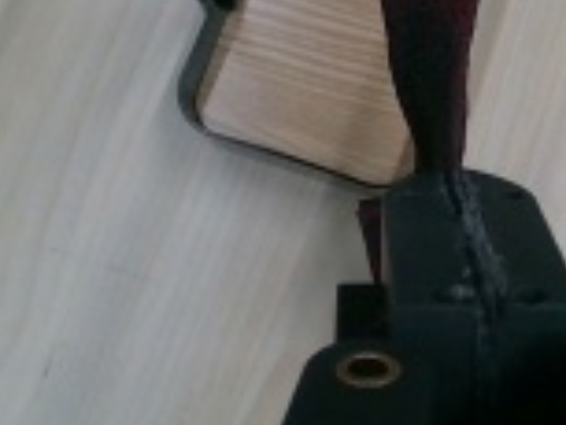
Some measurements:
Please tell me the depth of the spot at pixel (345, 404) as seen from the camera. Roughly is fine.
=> 0.07 meters
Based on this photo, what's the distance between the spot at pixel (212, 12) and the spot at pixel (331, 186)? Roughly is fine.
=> 0.08 meters
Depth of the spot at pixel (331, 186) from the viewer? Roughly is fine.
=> 0.33 meters
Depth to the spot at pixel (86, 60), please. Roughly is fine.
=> 0.34 meters
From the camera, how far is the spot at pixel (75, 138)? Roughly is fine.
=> 0.34 meters
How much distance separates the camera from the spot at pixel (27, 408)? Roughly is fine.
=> 0.33 meters
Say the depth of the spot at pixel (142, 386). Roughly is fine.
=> 0.33 meters
